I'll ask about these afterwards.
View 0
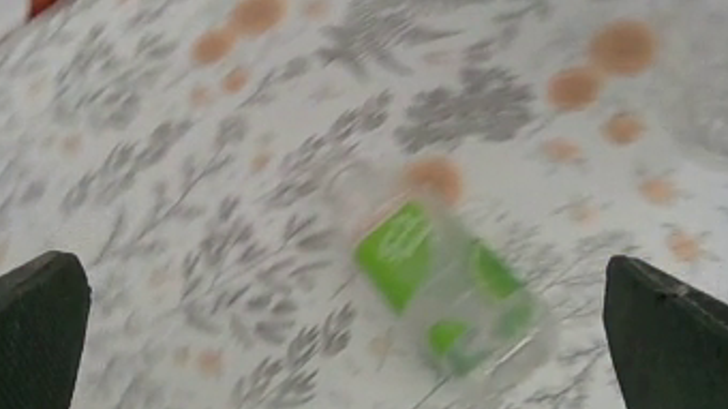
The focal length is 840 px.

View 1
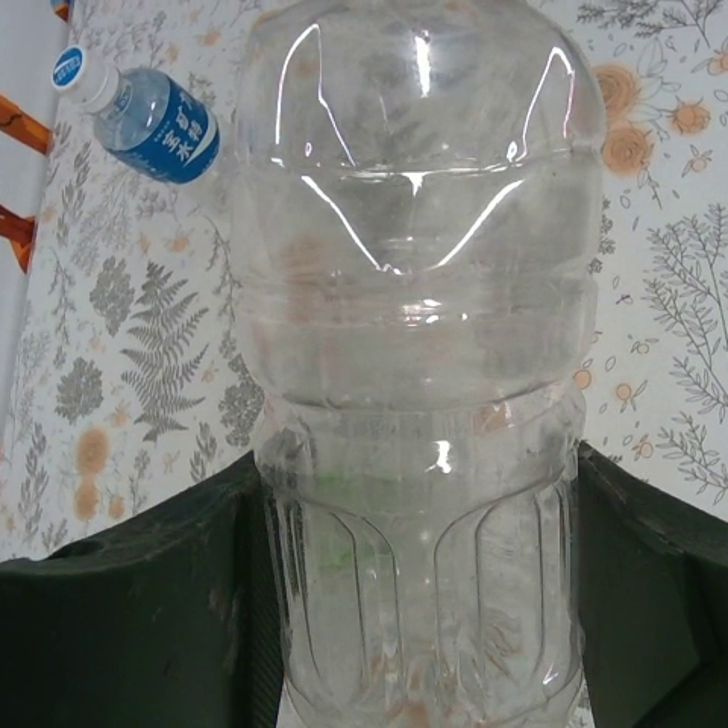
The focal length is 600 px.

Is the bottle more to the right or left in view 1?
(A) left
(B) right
A
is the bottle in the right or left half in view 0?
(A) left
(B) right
B
